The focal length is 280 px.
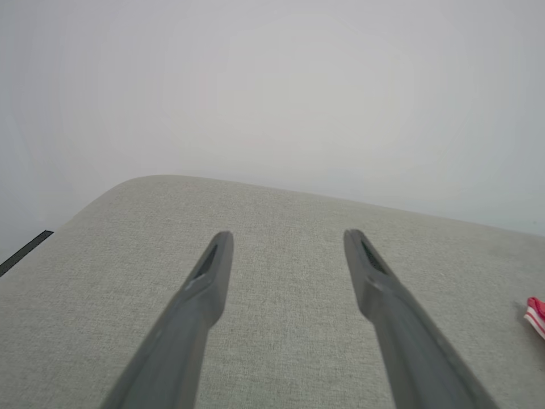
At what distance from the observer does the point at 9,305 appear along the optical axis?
242 millimetres

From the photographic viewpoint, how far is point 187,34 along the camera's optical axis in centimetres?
50.1

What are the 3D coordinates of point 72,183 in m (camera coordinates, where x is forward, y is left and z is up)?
(0.675, 0.476, 0.051)

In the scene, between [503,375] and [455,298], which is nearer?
[503,375]

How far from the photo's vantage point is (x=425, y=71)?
1.652 ft

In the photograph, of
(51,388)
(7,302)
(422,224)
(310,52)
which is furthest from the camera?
(310,52)

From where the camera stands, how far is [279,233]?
0.350 meters

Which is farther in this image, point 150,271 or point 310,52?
point 310,52

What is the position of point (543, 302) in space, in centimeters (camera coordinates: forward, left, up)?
(27.4, -29.0, -10.6)

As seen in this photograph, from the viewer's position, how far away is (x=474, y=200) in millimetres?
638

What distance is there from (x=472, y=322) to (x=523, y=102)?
0.528 metres

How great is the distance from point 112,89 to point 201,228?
40.6 cm

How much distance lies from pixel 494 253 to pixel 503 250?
20mm

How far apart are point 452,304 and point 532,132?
0.537 metres

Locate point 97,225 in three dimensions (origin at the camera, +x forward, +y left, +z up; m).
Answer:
(0.353, 0.216, -0.025)

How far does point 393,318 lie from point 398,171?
0.612 metres

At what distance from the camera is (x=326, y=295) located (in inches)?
10.62

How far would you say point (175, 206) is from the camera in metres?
0.397

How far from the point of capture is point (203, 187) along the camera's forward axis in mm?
452

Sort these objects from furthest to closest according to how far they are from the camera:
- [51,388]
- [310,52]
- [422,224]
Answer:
[310,52] → [422,224] → [51,388]

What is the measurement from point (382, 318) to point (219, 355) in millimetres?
182

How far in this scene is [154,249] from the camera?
313 millimetres
